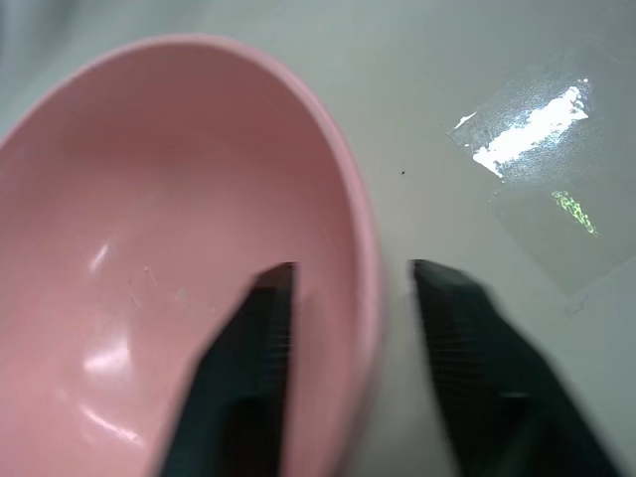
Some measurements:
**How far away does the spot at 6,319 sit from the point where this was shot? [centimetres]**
Approx. 14.6 centimetres

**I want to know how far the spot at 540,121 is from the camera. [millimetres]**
Approx. 119 millimetres

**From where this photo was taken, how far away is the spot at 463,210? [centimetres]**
Approx. 12.0 centimetres

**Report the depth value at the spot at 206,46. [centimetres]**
Approx. 10.3 centimetres

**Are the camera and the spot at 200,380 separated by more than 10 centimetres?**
No

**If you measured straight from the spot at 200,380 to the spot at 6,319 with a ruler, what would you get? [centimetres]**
Approx. 12.5 centimetres

